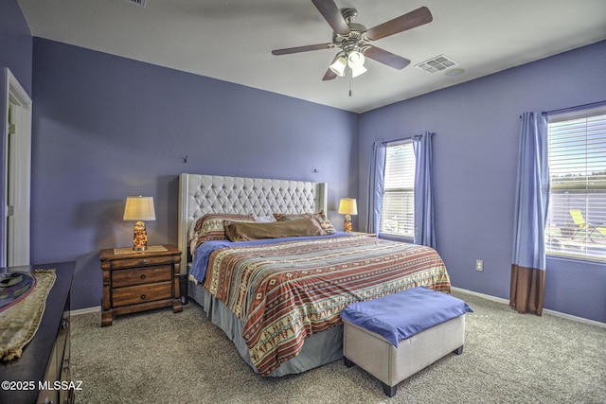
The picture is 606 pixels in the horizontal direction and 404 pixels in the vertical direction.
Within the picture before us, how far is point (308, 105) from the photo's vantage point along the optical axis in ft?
16.2

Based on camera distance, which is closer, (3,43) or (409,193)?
(3,43)

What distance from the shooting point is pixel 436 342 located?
6.98 ft

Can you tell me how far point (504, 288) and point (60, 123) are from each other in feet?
17.9

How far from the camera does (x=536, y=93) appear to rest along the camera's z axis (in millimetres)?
3402

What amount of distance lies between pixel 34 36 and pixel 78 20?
2.25 feet

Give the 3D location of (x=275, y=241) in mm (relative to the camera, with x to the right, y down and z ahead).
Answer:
(-322, 459, 3361)

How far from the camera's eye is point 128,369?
83.8 inches

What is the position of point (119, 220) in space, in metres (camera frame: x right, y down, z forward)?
(-2.13, 0.22, 3.39)

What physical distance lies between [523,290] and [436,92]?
2.92 m

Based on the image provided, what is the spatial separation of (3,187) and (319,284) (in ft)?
8.02

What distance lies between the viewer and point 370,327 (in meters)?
1.95

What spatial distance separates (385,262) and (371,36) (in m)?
1.91

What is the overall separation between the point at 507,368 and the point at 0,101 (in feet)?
13.7

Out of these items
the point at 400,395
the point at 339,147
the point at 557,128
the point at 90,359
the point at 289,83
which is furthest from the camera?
the point at 339,147

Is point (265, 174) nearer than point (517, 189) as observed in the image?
No

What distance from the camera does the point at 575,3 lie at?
2412mm

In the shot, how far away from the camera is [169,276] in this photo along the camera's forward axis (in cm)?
319

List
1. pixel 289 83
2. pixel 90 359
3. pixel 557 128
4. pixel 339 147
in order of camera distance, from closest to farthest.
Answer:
1. pixel 90 359
2. pixel 557 128
3. pixel 289 83
4. pixel 339 147

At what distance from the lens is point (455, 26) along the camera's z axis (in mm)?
2760

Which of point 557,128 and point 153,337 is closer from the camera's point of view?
point 153,337

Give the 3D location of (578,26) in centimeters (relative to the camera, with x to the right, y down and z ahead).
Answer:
(257, -165, 272)

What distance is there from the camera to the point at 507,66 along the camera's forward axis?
3.58 metres
